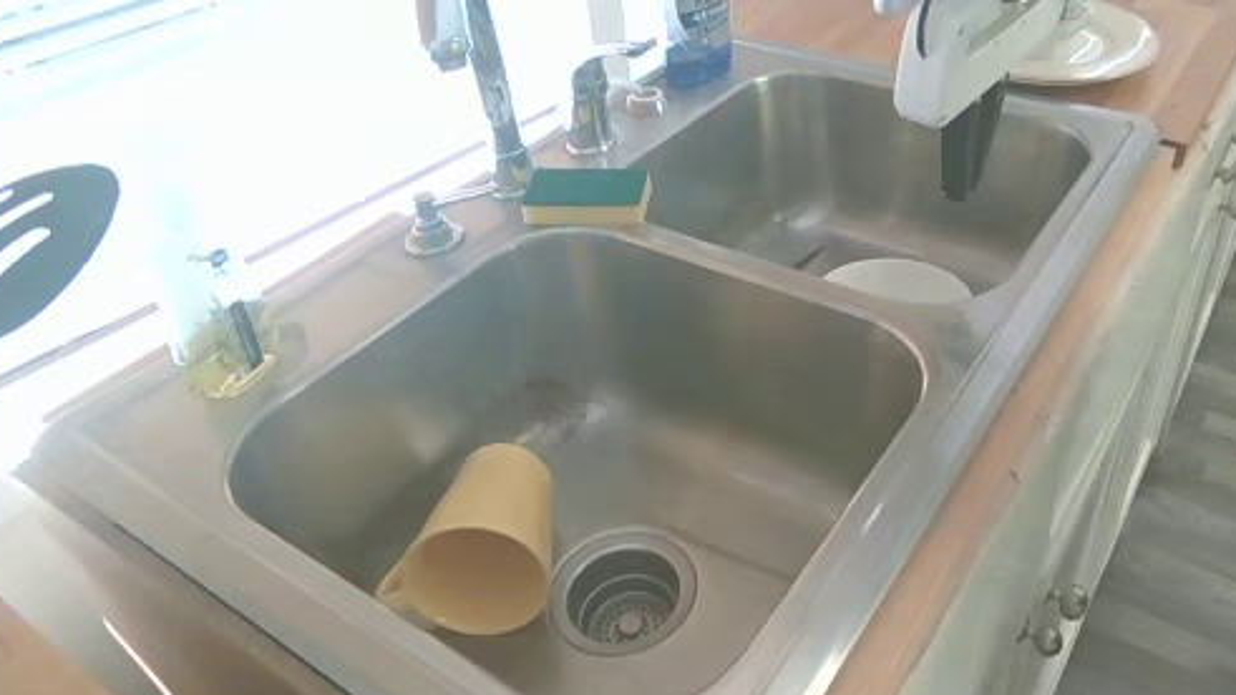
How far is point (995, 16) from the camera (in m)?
0.65
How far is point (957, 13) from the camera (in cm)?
60.0
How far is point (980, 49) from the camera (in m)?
0.64
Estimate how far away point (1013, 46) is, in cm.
69.0
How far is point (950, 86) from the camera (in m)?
0.62
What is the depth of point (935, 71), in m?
0.61
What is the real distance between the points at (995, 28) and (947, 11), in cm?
7.1
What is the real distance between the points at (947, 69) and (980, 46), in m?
0.05
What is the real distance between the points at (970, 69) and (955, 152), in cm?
9.0
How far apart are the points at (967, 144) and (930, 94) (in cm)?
9.9
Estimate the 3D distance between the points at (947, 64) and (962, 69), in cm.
2.5
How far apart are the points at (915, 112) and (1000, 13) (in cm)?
9.6
